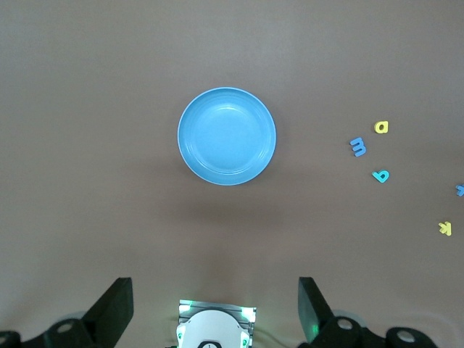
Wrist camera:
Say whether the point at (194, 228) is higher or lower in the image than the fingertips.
higher
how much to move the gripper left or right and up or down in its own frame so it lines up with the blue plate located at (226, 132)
left 0.6 cm, then up 11.8 cm
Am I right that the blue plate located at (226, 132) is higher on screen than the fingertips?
yes
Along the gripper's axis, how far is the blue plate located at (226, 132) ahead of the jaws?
42.9 cm
